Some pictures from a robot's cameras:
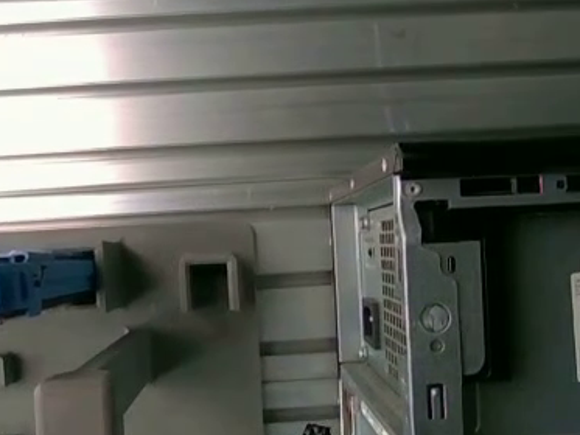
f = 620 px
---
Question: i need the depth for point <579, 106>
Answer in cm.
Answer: 37.9 cm or so.

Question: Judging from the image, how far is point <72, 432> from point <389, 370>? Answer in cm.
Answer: Roughly 14.9 cm.

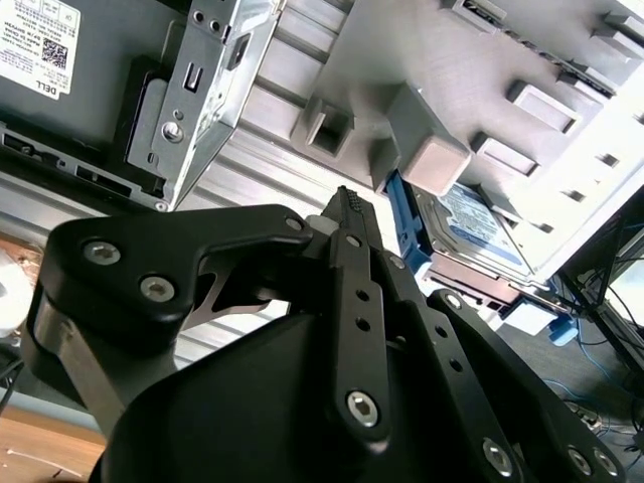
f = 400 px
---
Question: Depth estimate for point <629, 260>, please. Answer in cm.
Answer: Roughly 119.0 cm from the viewpoint.

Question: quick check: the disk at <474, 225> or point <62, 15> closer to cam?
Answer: That's point <62, 15>.

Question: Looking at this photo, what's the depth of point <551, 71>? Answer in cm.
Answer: The depth is 30.5 cm.

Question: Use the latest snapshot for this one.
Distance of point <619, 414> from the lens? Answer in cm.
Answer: I'd say 174.9 cm.

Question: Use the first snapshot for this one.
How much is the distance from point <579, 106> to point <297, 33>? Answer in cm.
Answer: roughly 17.5 cm

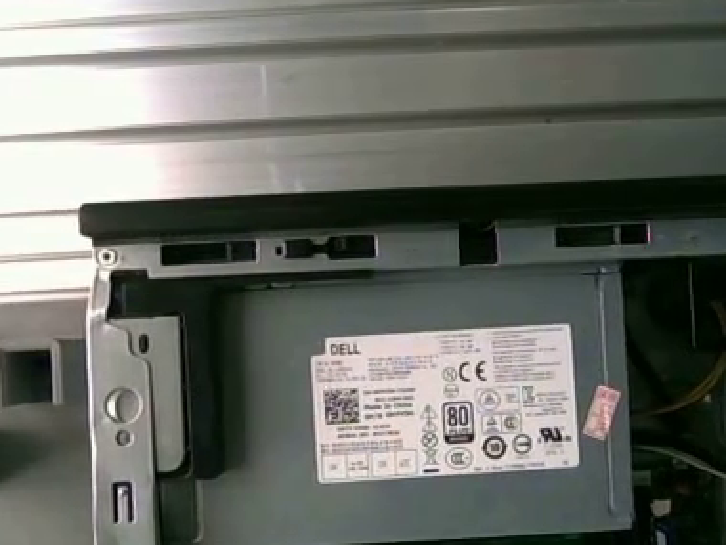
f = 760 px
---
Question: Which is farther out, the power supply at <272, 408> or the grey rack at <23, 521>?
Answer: It would be the grey rack.

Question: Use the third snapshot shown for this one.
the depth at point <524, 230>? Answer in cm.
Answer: 21.4 cm.

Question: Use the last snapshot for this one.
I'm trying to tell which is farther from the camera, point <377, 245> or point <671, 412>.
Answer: Point <671, 412> is further away.

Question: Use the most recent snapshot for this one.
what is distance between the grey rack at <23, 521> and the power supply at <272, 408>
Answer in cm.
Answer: I get 21.4 cm.

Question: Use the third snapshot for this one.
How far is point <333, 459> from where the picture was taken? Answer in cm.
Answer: It's 21.7 cm away.

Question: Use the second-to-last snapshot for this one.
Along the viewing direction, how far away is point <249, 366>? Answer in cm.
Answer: Maybe 7.1 cm.

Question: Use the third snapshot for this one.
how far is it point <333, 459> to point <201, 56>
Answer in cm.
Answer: approx 24.6 cm

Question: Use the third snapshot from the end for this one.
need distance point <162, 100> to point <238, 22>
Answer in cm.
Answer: Somewhere around 6.5 cm.

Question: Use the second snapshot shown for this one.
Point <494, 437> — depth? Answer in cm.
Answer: Its depth is about 6.8 cm.

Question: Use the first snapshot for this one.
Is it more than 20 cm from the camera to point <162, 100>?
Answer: yes

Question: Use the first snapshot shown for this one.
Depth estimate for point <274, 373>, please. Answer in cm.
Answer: About 36.0 cm.

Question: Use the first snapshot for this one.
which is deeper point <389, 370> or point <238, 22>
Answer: Point <238, 22> lies farther out.

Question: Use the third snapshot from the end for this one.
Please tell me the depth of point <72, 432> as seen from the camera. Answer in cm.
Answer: About 21.1 cm from the camera.

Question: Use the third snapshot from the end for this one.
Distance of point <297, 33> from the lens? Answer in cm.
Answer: Point <297, 33> sits about 37.0 cm away.

